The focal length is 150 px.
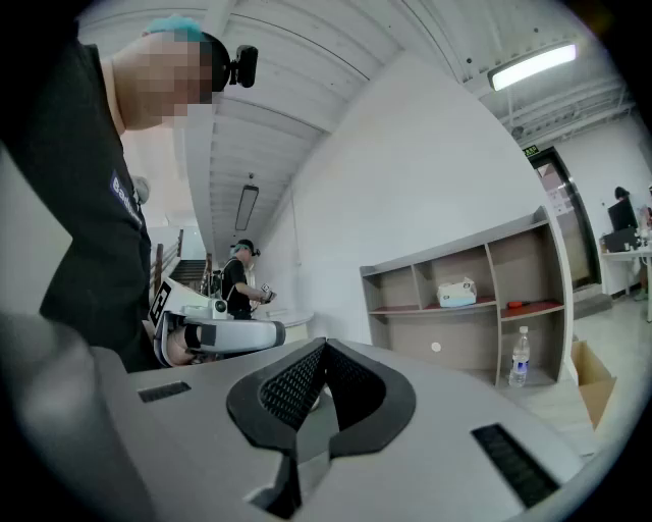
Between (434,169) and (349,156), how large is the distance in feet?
2.411

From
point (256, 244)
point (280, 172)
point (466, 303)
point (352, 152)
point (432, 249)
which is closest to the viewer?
point (466, 303)

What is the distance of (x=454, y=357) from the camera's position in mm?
538

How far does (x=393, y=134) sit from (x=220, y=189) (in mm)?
2331

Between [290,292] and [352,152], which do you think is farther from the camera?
[290,292]

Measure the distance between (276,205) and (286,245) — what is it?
0.920 metres

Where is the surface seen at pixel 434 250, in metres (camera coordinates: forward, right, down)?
(0.662, 0.527, -0.048)

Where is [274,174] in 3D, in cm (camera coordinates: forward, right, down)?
(194.3, -73.3, -120.0)

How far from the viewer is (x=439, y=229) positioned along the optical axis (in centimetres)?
64.7

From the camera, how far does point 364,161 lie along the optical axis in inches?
40.28

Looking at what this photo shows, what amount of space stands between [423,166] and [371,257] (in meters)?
0.627

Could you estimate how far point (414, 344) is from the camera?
72.3cm

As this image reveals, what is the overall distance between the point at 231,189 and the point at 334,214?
178.8 cm

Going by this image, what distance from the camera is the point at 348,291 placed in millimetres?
1154

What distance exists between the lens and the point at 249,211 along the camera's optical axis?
2064 millimetres

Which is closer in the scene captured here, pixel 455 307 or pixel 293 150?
pixel 455 307

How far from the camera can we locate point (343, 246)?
47.35 inches

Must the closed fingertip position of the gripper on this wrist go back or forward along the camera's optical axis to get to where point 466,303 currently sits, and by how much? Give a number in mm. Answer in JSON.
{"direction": "forward", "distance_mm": 332}

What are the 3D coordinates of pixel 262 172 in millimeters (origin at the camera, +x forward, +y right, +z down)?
(1864, -886, -1203)

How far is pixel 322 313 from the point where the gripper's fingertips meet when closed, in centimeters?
140.3

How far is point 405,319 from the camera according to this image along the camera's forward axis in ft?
2.547

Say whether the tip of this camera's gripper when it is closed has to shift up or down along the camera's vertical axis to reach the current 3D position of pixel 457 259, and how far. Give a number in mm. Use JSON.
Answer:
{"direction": "up", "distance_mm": 56}

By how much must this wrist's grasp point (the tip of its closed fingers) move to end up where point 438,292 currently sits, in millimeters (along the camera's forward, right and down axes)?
(458, 484, 83)

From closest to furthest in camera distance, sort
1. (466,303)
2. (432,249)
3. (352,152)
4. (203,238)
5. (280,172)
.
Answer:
1. (466,303)
2. (432,249)
3. (352,152)
4. (280,172)
5. (203,238)

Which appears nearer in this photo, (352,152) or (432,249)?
(432,249)

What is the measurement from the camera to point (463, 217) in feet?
1.819

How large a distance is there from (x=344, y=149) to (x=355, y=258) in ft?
3.208
